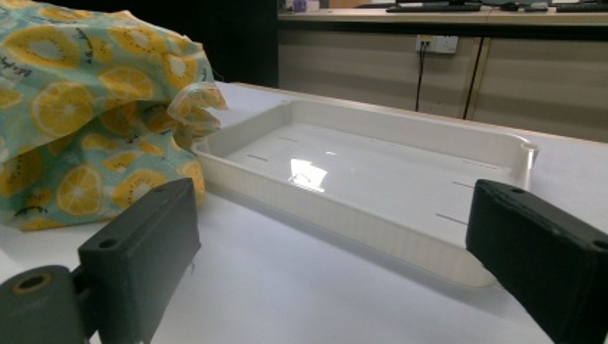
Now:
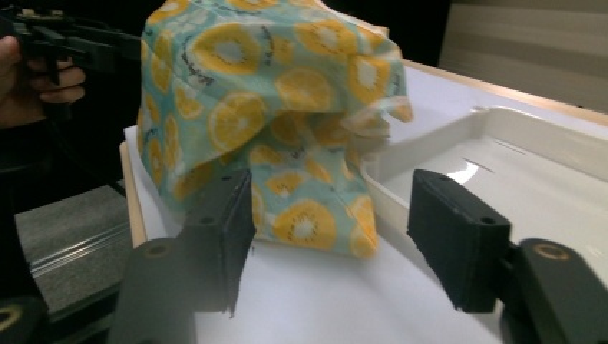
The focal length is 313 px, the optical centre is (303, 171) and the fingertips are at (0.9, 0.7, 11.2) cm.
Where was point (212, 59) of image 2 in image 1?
[28, 55]
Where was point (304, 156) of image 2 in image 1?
[138, 141]
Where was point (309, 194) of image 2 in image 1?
[143, 165]
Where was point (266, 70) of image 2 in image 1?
[88, 67]
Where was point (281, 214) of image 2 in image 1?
[119, 185]
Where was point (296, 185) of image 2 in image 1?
[131, 161]
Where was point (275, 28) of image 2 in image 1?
[89, 30]
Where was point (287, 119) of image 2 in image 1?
[118, 114]
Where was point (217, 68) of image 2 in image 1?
[34, 62]
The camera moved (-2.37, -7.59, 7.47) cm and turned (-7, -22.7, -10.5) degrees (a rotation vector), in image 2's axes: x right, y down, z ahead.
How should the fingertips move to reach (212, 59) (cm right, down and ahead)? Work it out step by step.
In image 1: (28, 55)
Lens distortion: small
Without the rotation = (28, 55) rotated by (7, 22.7, 10.5) degrees = (212, 7)
Parallax in y = 7 - 59 = -52 px
Pixels from centre = 7 - 171 = -164 px
Depth = (focal length × move down - pixels from centre × move ahead) / parallax = (313 × (-7.59) - (-164) × 7.47) / (-52) = (-2375.67 - (-1225.08)) / (-52) = -1150.59 / (-52) = 22.1 cm
Right of the camera = (x - centre x) × depth / focal length = (212 - 303) × 22.1 / 313 = -6.4 cm
Down from the camera = (y - centre y) × depth / focal length = (59 - 171) × 22.1 / 313 = -7.9 cm
Offset = (right, down, depth) - fingertips = (-6.4, -7.9, 22.1) - (0.9, 0.7, 11.2) = (-7.3, -8.6, 10.9) cm
Would closing now pinch that exact spot? no
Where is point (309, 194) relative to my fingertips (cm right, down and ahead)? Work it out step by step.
In image 1: (143, 165)
Lens distortion: small
Without the rotation = (143, 165) rotated by (7, 22.7, 10.5) degrees = (284, 113)
Parallax in y = 113 - 194 = -81 px
Pixels from centre = 113 - 171 = -58 px
Depth = (focal length × move down - pixels from centre × move ahead) / parallax = (313 × (-7.59) - (-58) × 7.47) / (-81) = (-2375.67 - (-433.26)) / (-81) = -1942.41 / (-81) = 24.0 cm
Right of the camera = (x - centre x) × depth / focal length = (309 - 303) × 24.0 / 313 = 0.5 cm
Down from the camera = (y - centre y) × depth / focal length = (194 - 171) × 24.0 / 313 = 1.8 cm
Offset = (right, down, depth) - fingertips = (0.5, 1.8, 24.0) - (0.9, 0.7, 11.2) = (-0.4, 1.1, 12.8) cm
Would closing now pinch that exact spot? no
